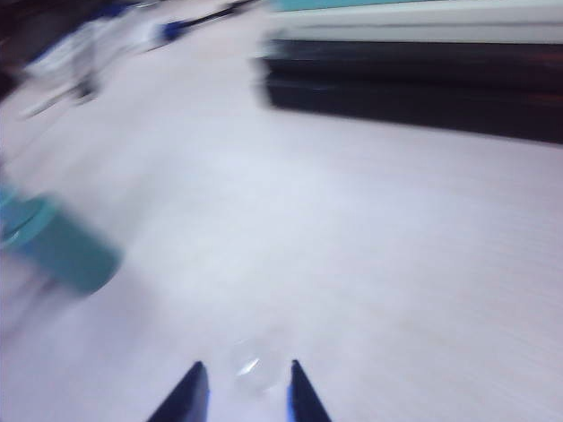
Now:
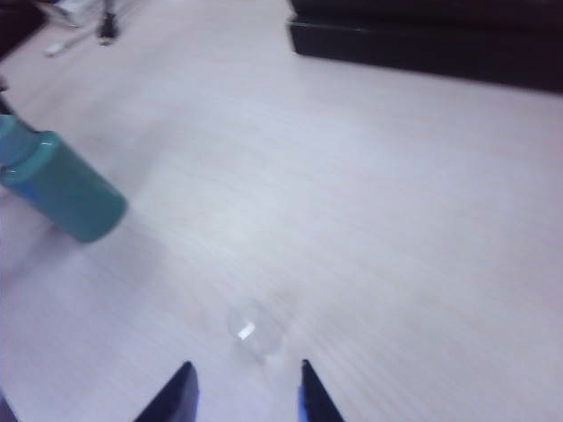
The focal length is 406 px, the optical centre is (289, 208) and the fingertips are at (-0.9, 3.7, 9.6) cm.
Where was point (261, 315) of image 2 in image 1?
[258, 350]
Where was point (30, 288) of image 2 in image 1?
[31, 342]
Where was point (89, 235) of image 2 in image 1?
[87, 287]
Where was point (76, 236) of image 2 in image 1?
[75, 289]
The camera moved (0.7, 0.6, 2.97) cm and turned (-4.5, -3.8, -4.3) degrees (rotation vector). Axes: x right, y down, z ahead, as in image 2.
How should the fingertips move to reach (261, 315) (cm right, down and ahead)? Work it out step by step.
Same point in image 1: (258, 350)
Lens distortion: small
Without the rotation = (258, 350) rotated by (4.5, 3.8, 4.3) degrees = (276, 313)
Parallax in x = 276 - 261 = 15 px
Pixels from centre = 276 - 289 = -13 px
Depth = (focal length * move right - pixels from centre * move ahead) / parallax = (406 * 0.7 - (-13) * 2.97) / 15 = (284.2 - (-38.61)) / 15 = 322.81 / 15 = 21.5 cm
Right of the camera = (x - centre x) * depth / focal length = (261 - 289) * 21.5 / 406 = -1.5 cm
Down from the camera = (y - centre y) * depth / focal length = (315 - 208) * 21.5 / 406 = 5.7 cm
From the fingertips = (right, down, depth) - fingertips = (-1.5, 5.7, 21.5) - (-0.9, 3.7, 9.6) = (-0.6, 2.0, 11.9) cm
If I closed now, would that point be between the fingertips? no
